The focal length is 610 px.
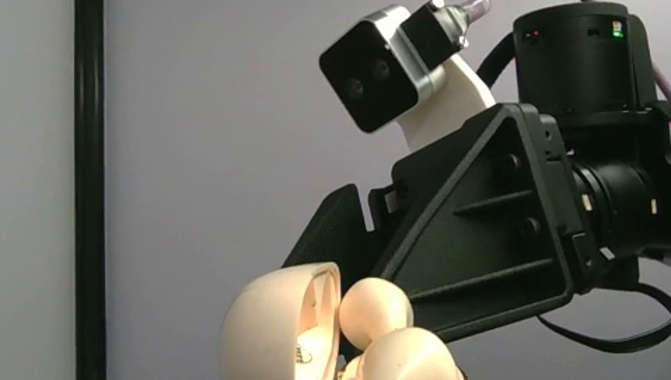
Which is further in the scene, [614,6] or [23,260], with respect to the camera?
[23,260]

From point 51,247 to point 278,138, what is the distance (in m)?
0.344

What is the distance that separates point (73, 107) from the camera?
904 millimetres

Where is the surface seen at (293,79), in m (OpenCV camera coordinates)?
(-0.054, -0.147, 0.811)

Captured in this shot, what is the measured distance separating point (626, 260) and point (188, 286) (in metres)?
0.680

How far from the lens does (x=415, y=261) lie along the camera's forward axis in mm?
177

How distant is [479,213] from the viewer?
191 mm

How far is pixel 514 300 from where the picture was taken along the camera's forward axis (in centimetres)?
18.6

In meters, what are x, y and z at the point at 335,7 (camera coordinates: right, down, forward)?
(0.001, -0.239, 0.789)

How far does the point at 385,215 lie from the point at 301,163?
54.6 cm

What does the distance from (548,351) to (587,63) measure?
510 mm

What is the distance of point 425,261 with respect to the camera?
0.585 feet

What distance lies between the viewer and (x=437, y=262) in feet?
0.590

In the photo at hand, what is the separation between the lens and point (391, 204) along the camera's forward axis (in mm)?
266

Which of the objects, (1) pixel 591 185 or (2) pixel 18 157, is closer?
(1) pixel 591 185

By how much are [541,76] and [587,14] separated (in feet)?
0.115

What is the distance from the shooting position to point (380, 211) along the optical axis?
0.268 metres

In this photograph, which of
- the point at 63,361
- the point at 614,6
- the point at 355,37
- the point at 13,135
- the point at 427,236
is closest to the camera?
the point at 427,236

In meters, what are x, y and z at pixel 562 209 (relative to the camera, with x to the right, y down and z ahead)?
(0.077, 0.007, 0.201)

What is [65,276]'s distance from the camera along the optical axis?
0.890 m

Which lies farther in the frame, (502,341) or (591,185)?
(502,341)

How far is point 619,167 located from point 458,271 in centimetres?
14.1

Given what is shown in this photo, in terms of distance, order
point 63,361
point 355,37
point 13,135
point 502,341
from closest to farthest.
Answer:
point 355,37 < point 502,341 < point 13,135 < point 63,361
